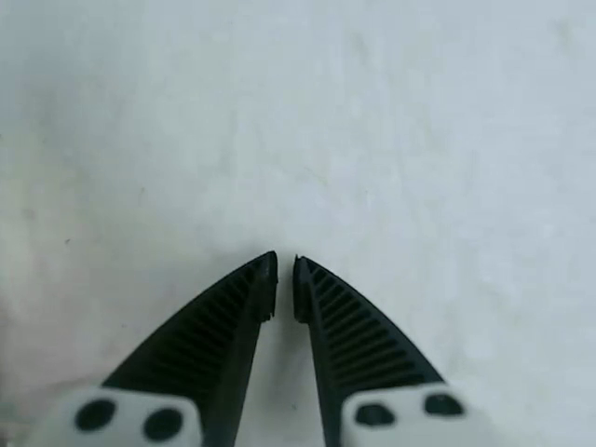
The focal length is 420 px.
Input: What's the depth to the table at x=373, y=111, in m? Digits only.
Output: 0.123
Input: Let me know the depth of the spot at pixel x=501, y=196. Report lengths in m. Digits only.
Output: 0.120
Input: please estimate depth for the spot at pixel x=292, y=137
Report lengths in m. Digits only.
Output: 0.124
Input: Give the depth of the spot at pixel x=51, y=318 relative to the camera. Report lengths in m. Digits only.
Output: 0.124
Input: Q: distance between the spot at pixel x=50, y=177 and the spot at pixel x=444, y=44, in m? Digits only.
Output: 0.123
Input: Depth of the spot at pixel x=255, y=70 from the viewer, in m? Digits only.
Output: 0.125
